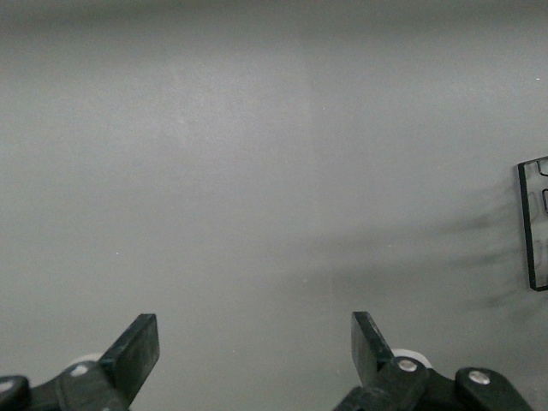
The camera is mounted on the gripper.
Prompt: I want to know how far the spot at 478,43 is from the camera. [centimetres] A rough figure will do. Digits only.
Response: 52

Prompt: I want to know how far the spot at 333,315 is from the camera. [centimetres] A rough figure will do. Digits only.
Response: 58

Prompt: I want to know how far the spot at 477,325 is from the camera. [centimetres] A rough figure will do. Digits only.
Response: 59

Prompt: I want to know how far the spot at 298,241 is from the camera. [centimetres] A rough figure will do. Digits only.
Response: 57

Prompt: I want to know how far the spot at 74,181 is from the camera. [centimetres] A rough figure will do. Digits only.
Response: 55

